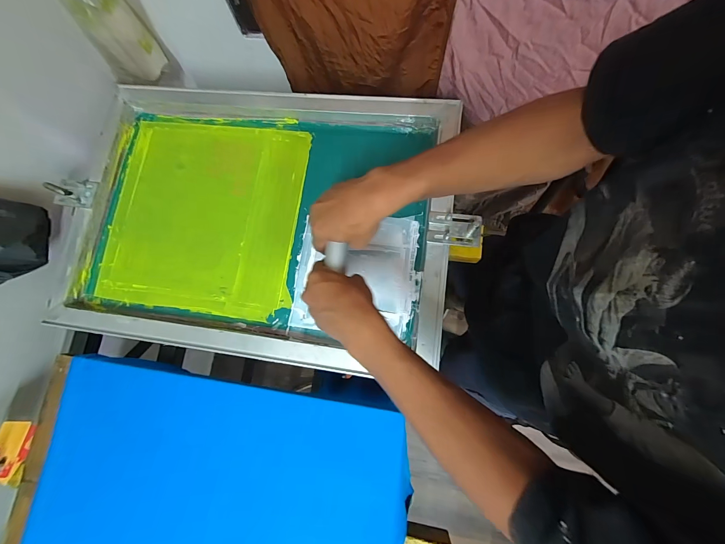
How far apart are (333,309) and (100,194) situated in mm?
545

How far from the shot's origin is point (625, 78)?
0.248m

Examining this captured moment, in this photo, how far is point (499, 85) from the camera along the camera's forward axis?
569 mm

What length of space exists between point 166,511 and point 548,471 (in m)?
0.565

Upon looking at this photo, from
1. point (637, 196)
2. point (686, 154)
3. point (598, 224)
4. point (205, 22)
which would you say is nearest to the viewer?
point (686, 154)

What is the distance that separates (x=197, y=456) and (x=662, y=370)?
25.43 inches

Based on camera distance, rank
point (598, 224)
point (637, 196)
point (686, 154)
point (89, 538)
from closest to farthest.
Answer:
point (686, 154) → point (637, 196) → point (598, 224) → point (89, 538)

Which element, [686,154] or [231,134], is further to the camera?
[231,134]

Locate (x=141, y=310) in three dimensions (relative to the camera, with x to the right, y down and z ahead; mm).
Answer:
(-384, 67, 532)

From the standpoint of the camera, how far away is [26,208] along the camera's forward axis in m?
0.534

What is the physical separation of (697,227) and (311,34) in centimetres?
71.5

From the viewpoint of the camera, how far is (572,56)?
1.507 ft

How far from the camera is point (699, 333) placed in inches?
7.23

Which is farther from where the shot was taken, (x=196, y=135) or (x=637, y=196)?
(x=196, y=135)

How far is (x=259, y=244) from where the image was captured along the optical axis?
0.529 meters

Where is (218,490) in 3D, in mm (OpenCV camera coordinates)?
(-239, 364, 510)

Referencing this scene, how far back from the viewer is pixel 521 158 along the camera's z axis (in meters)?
0.286

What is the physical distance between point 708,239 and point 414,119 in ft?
1.430

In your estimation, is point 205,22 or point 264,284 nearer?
point 264,284

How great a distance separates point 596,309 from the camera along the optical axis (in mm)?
261

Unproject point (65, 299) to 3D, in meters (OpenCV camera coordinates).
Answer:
(-0.517, 0.048, 0.532)

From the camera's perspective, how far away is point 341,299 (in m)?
0.320

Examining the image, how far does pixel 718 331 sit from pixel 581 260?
0.136 m
